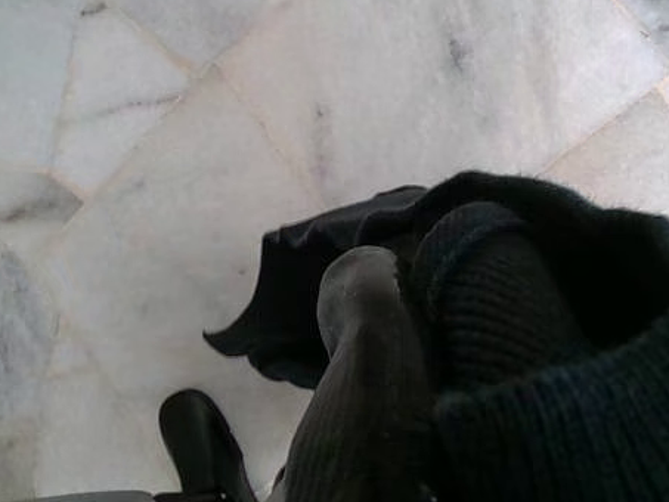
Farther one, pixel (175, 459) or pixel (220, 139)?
pixel (220, 139)

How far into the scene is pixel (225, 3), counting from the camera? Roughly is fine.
27 inches

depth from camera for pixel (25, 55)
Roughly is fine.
28 inches

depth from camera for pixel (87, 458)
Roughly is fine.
27 inches

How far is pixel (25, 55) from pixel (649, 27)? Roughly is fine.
27 inches

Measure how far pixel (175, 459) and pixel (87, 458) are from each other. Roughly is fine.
7 inches

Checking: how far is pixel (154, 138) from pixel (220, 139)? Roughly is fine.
3 inches

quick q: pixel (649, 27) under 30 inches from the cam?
yes

